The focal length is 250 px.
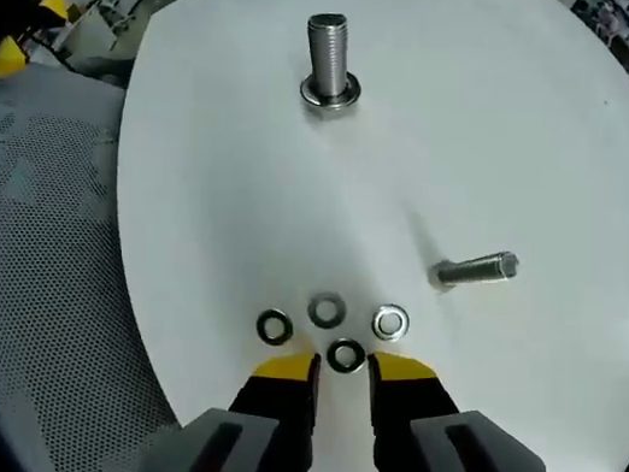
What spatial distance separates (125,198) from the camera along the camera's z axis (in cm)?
15.8

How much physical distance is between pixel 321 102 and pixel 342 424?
184mm

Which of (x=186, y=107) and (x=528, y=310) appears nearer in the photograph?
(x=528, y=310)

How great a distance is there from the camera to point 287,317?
0.420 ft

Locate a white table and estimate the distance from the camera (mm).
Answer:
[507,123], 139 mm

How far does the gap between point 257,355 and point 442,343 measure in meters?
0.10

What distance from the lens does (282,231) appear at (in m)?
0.14

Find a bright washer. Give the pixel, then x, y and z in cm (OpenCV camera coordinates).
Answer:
(389,323), at (3.8, 4.5, 12.2)

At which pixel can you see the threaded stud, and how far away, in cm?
[329, 60], 10.9 cm

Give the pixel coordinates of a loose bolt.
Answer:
(476,271)

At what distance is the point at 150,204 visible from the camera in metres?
0.15

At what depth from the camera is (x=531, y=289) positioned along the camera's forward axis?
0.376 ft

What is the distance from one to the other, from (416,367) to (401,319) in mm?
40

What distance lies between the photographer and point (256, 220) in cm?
14.1

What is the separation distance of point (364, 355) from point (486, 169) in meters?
0.14

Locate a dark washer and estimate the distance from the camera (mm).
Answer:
[275,326], 128 mm

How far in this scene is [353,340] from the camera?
122 mm

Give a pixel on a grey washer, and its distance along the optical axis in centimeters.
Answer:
[327,311], 12.7 centimeters

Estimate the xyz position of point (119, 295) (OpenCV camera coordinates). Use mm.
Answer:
(-148, 43, 147)

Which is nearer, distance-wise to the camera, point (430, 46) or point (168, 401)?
point (168, 401)

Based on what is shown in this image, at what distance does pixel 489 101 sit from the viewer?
14.4 centimetres

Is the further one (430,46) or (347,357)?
(430,46)

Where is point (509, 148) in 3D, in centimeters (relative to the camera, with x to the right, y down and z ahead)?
(13.7, -6.5, 13.5)
